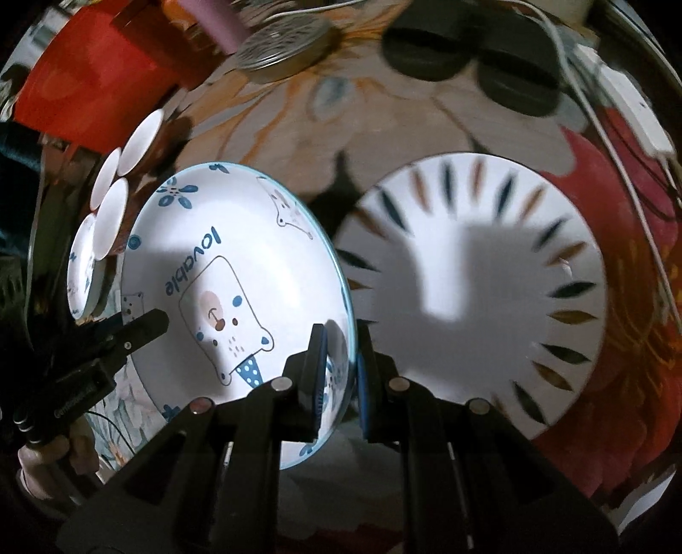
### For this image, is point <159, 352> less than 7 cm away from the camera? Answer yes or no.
no

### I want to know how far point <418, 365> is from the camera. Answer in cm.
16.4 cm

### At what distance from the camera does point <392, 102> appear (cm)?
20.4 cm

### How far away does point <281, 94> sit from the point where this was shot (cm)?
24.6 cm

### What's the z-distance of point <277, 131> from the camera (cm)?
23.6 cm

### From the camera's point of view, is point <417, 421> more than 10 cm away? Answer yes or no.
no

